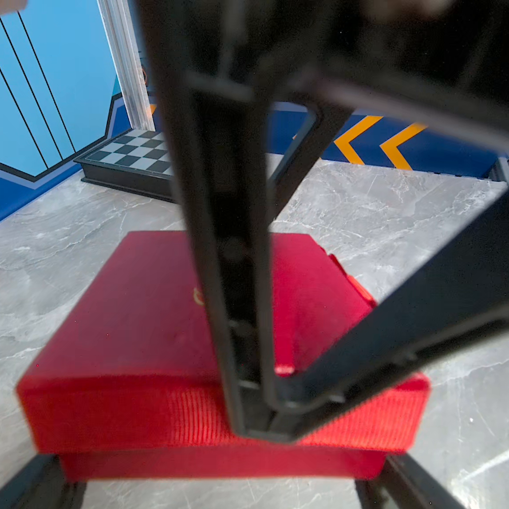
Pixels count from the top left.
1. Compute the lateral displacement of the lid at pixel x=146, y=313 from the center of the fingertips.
2.0 cm left, roughly.
